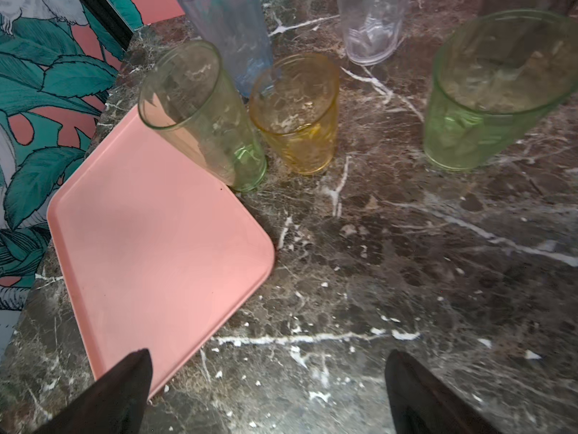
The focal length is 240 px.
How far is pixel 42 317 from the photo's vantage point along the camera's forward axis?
0.34 meters

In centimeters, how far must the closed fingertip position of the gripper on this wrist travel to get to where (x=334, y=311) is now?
16.4

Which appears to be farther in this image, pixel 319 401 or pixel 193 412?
pixel 193 412

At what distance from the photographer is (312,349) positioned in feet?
0.78

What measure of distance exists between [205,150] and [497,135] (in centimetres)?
22.6

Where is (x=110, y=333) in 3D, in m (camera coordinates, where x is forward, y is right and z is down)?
(0.301, -0.240, 0.147)

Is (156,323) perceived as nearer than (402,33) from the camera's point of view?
Yes

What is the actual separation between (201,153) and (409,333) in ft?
0.79

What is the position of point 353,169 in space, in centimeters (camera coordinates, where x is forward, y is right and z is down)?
(28.6, 7.1, -4.9)

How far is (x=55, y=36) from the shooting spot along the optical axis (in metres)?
0.43

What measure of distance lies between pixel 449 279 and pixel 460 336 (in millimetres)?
44

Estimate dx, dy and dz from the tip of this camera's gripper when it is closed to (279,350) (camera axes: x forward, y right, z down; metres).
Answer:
(0.152, -0.001, 0.073)

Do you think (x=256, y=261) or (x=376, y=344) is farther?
(x=256, y=261)

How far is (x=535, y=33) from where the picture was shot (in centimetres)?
19.4

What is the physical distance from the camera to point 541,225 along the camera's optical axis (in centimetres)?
22.7

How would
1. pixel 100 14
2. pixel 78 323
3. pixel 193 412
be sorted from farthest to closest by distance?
pixel 100 14 → pixel 78 323 → pixel 193 412

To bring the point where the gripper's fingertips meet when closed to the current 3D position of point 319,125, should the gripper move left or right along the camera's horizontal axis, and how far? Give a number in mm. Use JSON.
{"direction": "right", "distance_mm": 35}

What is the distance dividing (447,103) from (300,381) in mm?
248

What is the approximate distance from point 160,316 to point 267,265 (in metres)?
0.15

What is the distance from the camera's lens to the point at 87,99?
1.588 feet

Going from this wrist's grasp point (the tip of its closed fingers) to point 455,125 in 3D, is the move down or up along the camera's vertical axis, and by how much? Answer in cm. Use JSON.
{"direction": "up", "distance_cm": 11.7}

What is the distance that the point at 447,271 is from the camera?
0.762 ft

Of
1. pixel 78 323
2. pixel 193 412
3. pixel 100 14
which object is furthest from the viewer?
pixel 100 14

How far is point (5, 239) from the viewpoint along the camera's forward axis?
37.3cm

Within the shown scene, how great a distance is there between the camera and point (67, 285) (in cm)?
32.8

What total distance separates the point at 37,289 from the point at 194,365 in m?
0.33

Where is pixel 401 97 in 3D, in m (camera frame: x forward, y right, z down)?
(0.299, 0.128, -0.128)
